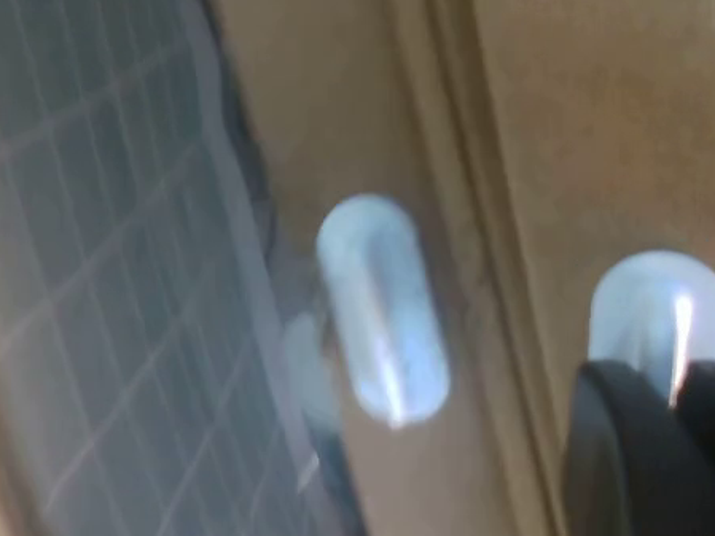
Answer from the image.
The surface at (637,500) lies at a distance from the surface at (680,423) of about 2 cm.
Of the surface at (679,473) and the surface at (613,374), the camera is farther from the surface at (613,374).
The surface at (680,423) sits 10 cm from the camera.
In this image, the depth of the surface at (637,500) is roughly 8 cm.
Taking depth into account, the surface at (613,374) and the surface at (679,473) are 3 cm apart.
